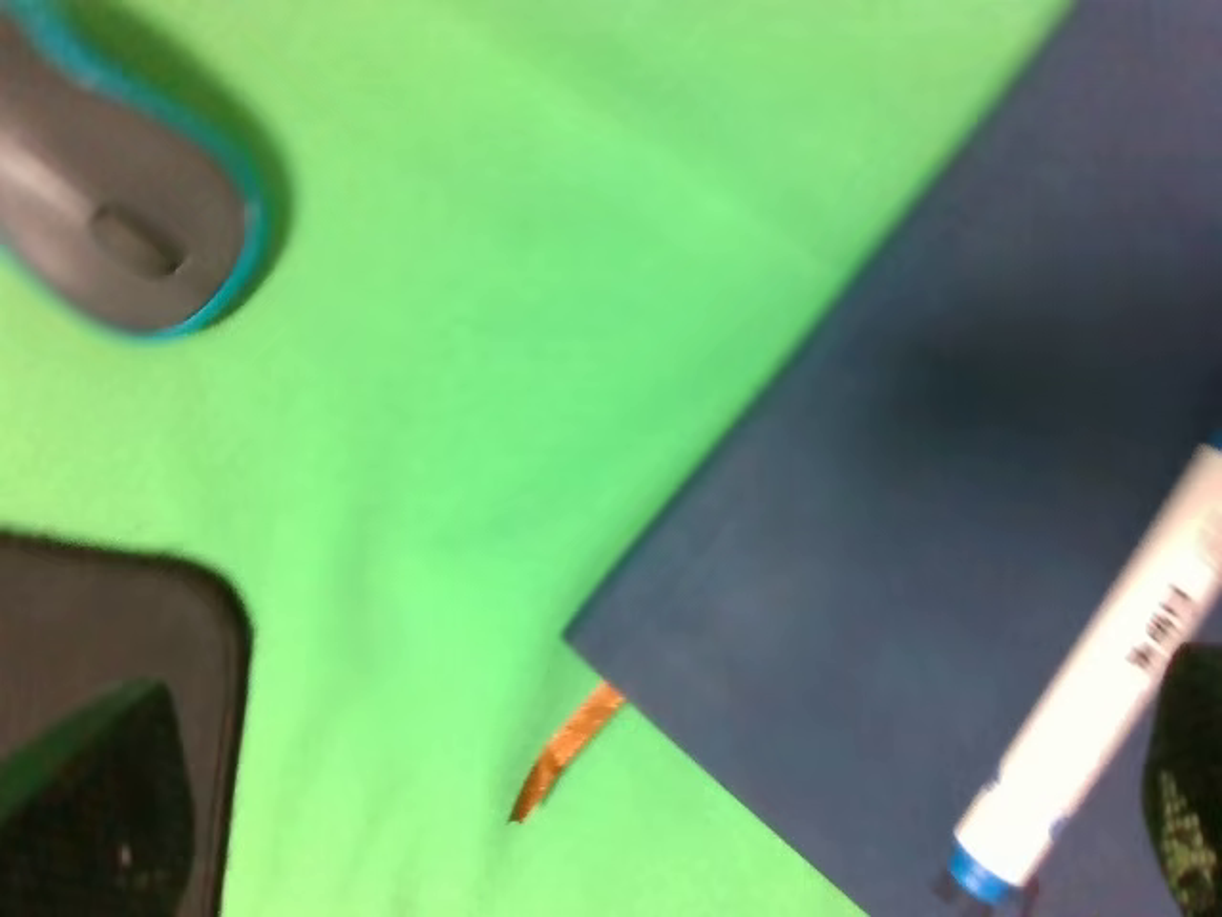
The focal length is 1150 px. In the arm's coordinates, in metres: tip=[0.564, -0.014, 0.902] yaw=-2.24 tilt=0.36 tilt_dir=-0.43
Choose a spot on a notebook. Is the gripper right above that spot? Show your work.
Notebook: at (846, 612)
Going straight down, the gripper lands at: (691, 555)
Gap right in the image ≈ 0.036 m
Gap up in the image ≈ -0.013 m
Image right, in the arm's axes = (cos(yaw), sin(yaw)) = (cos(-2.24), sin(-2.24)) = (-0.620, -0.784)
Image up, in the arm's axes = (-sin(yaw), cos(yaw)) = (0.784, -0.620)
Move = gap right · image right + gap up · image up = 0.036 · (-0.620, -0.784) + (-0.013) · (0.784, -0.620) = (-0.033, -0.020) m
Target = tip + move = (0.564, -0.014) + (-0.033, -0.020) = (0.531, -0.034) m
Distance to move = √((-0.033)² + (-0.020)²) = 0.039 m
Lined up (within 0.02 m)? 0.039 ≥ 0.02, so no
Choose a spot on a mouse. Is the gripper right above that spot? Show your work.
Mouse: at (134, 209)
Going straight down, the gripper lands at: (691, 555)
Gap right in the image ≈ -0.125 m
Gap up in the image ≈ 0.081 m
Image right, in the arm's axes = (cos(yaw), sin(yaw)) = (cos(-2.24), sin(-2.24)) = (-0.620, -0.784)
Image up, in the arm's axes = (-sin(yaw), cos(yaw)) = (0.784, -0.620)
Move = gap right · image right + gap up · image up = -0.125 · (-0.620, -0.784) + 0.081 · (0.784, -0.620) = (0.141, 0.048) m
Target = tip + move = (0.564, -0.014) + (0.141, 0.048) = (0.705, 0.034) m
Distance to move = √(0.141² + 0.048²) = 0.149 m
Lined up (within 0.02 m)? 0.149 ≥ 0.02, so no
